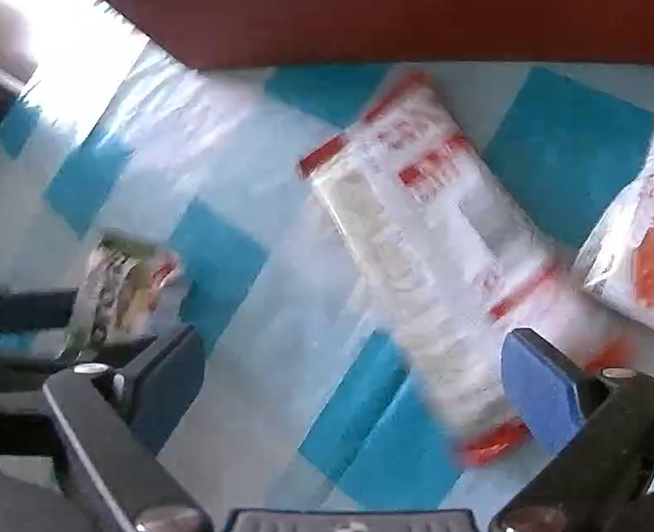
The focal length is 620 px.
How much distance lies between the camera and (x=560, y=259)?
7.60 inches

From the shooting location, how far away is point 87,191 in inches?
12.49

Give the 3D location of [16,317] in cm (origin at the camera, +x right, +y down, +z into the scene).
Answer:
(-14.6, 2.7, 26.7)

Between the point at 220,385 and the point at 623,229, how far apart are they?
0.160m

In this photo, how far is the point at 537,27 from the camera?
189 mm

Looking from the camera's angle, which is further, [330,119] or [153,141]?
[153,141]

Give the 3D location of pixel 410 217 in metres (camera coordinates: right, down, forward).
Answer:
(0.030, -0.017, 0.223)

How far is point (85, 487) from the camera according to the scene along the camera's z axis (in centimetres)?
6.9

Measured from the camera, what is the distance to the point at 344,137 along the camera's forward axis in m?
0.246

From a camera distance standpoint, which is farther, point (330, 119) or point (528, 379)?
point (330, 119)

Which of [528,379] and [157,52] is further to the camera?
[157,52]

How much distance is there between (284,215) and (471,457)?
0.120m

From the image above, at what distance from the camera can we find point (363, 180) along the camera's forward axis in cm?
23.6

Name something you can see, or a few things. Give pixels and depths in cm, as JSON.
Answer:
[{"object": "crinkly pouch", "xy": [441, 255], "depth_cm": 21.3}]

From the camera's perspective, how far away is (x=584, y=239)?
7.54 inches

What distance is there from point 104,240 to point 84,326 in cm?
4.1

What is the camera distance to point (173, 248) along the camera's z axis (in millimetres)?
276

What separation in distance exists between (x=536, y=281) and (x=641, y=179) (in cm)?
4.7
